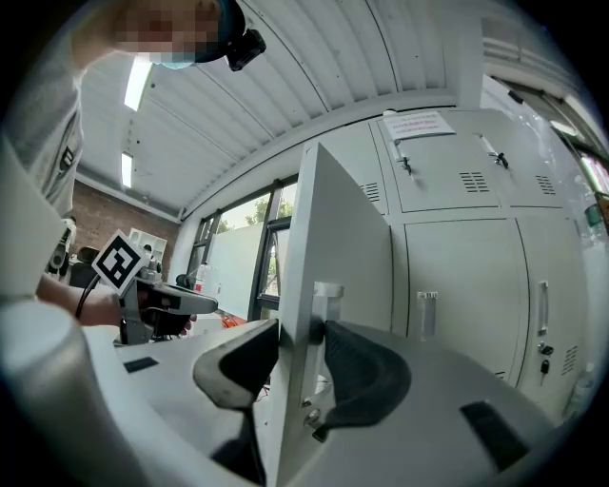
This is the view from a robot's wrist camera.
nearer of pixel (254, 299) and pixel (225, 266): Pixel (254, 299).
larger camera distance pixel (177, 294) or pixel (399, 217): Pixel (399, 217).
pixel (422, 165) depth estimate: 28 centimeters.
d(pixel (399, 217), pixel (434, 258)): 12 centimeters.
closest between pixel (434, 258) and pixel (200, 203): Pixel (434, 258).
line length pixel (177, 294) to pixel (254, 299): 132 centimeters.
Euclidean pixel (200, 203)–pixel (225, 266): 163 centimeters.
